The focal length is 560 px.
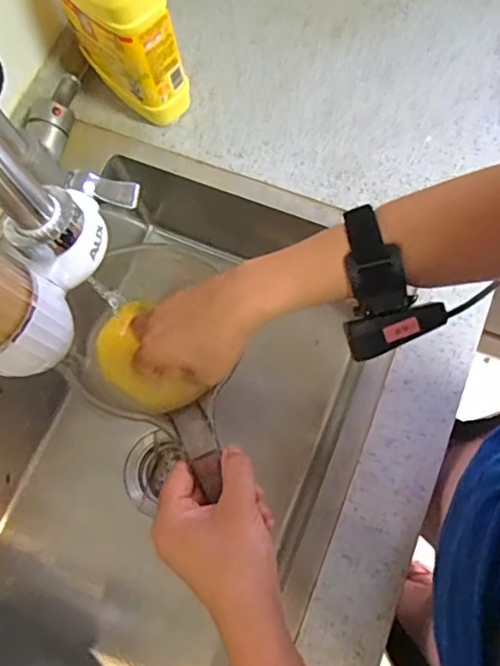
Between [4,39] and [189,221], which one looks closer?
[4,39]

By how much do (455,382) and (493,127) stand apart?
29.6 cm

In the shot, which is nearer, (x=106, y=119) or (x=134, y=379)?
(x=134, y=379)

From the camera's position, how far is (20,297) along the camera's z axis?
28.8 centimetres

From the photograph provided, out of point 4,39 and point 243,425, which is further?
point 243,425

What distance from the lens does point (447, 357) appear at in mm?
559

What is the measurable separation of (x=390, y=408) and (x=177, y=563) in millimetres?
255

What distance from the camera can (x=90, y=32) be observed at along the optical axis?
54.6 centimetres

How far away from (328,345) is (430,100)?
0.32m

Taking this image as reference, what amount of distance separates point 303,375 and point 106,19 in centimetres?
46.8

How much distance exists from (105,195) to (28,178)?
6.0cm

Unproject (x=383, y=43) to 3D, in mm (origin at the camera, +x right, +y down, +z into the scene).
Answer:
(160, -346, 648)

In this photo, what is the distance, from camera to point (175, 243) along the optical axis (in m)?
0.79

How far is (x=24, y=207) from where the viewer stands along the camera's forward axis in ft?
1.00

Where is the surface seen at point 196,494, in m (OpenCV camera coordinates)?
(-0.038, 0.117, 0.421)

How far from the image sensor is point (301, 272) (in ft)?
1.22

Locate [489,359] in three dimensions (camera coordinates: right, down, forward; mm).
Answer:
(578, 63, 1347)

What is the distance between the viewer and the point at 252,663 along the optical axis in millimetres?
348

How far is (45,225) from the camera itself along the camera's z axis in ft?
1.05

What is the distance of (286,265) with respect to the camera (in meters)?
0.38

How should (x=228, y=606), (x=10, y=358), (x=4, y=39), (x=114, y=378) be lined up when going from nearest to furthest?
1. (x=10, y=358)
2. (x=228, y=606)
3. (x=114, y=378)
4. (x=4, y=39)

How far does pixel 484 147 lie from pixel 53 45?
1.633 ft

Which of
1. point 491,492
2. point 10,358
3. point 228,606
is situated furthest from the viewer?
point 491,492
